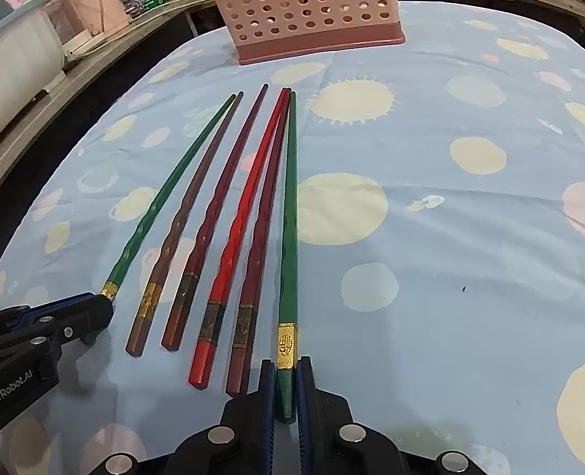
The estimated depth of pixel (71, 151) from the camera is 0.351 metres.
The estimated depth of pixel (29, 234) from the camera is 0.263 metres.
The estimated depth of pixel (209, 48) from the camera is 0.436 metres.
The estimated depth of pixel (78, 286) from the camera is 0.191 metres.
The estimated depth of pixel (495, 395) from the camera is 0.096 metres.
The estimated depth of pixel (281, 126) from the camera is 0.230 metres.
